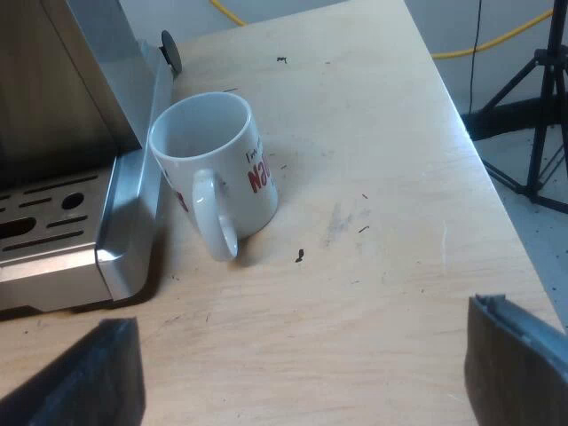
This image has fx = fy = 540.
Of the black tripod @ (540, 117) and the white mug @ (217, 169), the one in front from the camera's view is the white mug.
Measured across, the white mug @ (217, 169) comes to 7.8cm.
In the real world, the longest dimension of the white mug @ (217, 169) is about 12.3cm.
